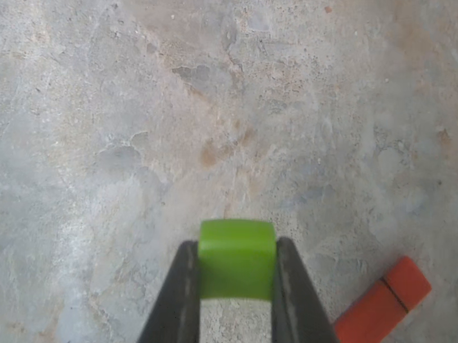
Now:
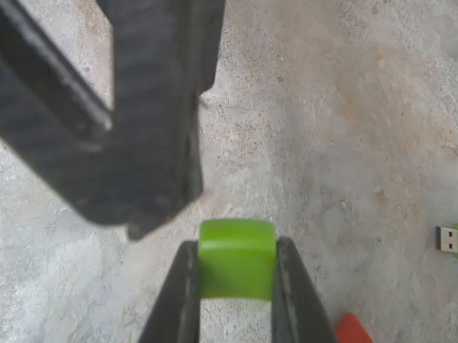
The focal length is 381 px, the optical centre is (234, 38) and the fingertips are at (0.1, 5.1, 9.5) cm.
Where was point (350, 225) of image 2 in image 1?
[407, 167]
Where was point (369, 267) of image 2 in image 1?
[428, 210]
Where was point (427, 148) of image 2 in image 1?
out of view
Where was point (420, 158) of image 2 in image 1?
out of view
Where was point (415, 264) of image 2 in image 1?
out of view
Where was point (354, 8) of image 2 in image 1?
out of view
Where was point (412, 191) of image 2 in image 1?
out of view
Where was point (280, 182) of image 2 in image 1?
[328, 122]
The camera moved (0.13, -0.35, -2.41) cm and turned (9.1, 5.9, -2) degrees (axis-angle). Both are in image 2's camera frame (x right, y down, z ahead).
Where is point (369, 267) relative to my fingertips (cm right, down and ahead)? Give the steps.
Match in image 1: (428, 210)
Lens distortion: small
With the camera's turn undone = (428, 210) rotated by (-9.1, -5.9, 2) degrees = (388, 285)
Disparity in x = 388 − 369 = 19 px
Pixels from centre = 388 − 234 = 154 px
Depth = (focal length × move right − pixels from centre × move ahead) ÷ disparity = (381 × 0.13 − 154 × (-2.41)) ÷ 19 = (49.53 − (-371.14)) ÷ 19 = 420.67 ÷ 19 = 22.1 cm
Right of the camera ≈ 7.9 cm
Down from the camera ≈ 12.4 cm
Offset = (right, down, depth) − fingertips = (7.9, 12.4, 22.1) − (0.1, 5.1, 9.5) = (7.8, 7.3, 12.6) cm
Between the fingers? no
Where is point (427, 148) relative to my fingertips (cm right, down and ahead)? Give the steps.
Match in image 1: out of view, so can't triangulate
Depth ≈ 23.9 cm
Right of the camera ≈ 12.2 cm
Down from the camera ≈ 6.4 cm
Offset = (right, down, depth) − fingertips = (12.2, 6.4, 23.9) − (0.1, 5.1, 9.5) = (12.1, 1.3, 14.4) cm
Between the fingers? no
